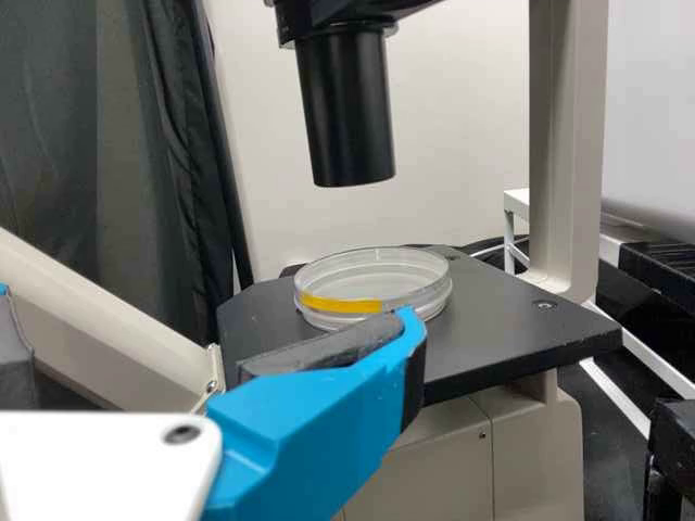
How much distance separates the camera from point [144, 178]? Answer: Depth: 32.4 inches.
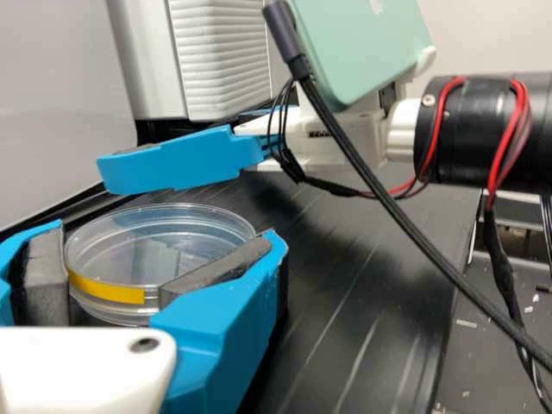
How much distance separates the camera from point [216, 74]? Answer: Depth: 19.2 inches.
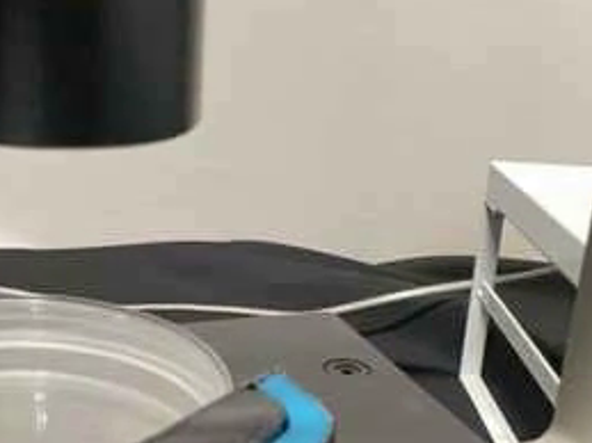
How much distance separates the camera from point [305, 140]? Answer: Depth: 35.1 inches.
